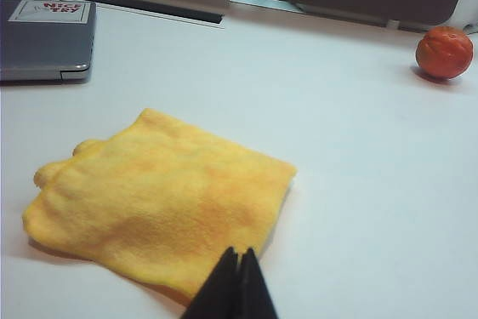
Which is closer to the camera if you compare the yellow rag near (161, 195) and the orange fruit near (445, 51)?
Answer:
The yellow rag
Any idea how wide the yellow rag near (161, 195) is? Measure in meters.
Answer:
About 0.163 m
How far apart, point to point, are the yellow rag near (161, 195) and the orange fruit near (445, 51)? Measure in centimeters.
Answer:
About 44.1 cm
